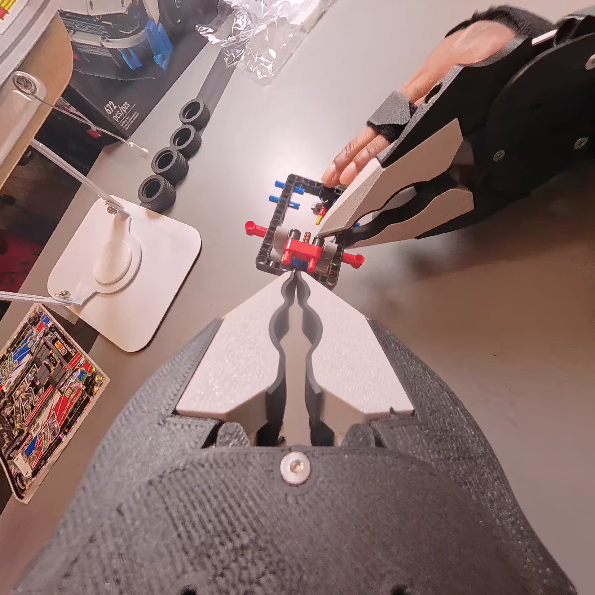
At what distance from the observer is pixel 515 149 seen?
0.137 metres

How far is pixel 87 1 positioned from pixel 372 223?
442 mm

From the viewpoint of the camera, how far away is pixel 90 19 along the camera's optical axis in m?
0.306

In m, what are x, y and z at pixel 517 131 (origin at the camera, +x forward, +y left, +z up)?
(0.130, -0.114, 0.086)

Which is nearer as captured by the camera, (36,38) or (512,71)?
(512,71)

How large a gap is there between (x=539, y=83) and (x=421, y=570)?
185 millimetres

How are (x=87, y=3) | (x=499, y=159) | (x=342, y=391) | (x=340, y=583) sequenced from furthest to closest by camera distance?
(x=87, y=3), (x=499, y=159), (x=342, y=391), (x=340, y=583)

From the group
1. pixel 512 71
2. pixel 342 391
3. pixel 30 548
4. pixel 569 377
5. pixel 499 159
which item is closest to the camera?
pixel 342 391

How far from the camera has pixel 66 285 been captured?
350mm

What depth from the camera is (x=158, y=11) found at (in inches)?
13.62

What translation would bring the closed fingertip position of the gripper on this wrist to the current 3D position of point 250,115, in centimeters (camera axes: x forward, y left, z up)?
(18.6, 6.4, 23.3)

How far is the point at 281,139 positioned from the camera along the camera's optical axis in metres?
0.312

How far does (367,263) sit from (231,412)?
0.677 ft

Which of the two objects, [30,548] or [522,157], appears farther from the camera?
[30,548]

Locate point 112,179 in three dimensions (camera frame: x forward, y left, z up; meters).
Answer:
(0.389, 0.288, 0.183)

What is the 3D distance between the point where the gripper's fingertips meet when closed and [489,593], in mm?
133

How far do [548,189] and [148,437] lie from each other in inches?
12.51

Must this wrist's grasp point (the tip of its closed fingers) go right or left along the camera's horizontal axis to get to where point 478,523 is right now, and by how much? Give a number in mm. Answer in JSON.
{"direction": "right", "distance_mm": 31}

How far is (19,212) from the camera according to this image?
5.762ft

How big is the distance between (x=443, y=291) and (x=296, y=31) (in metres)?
0.402

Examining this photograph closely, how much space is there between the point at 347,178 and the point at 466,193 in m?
0.076

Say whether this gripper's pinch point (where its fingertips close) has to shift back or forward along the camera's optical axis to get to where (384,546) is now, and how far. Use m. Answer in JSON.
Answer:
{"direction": "back", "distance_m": 0.112}

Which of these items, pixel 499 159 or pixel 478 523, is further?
pixel 499 159

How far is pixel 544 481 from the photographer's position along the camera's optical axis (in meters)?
0.169

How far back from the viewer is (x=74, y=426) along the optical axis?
11.49 inches

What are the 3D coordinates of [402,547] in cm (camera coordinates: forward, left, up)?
(4.1, -1.7, -4.1)

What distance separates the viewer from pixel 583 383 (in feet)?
0.576
